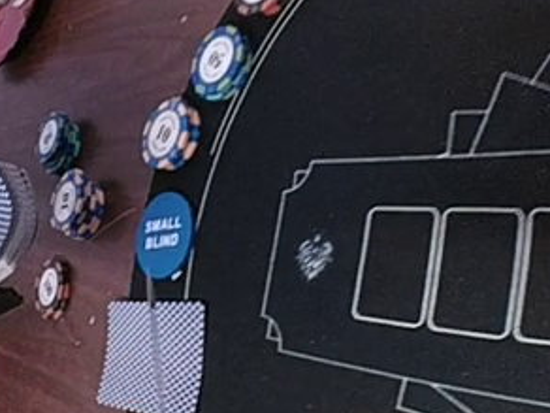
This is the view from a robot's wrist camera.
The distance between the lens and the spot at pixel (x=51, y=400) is 15.9 inches.
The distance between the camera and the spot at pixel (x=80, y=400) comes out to 15.0 inches.
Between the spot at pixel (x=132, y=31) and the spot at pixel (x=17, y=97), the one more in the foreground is the spot at pixel (x=132, y=31).
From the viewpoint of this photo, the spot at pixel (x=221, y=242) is 12.7 inches away.
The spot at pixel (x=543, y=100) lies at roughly 8.7 inches from the camera.
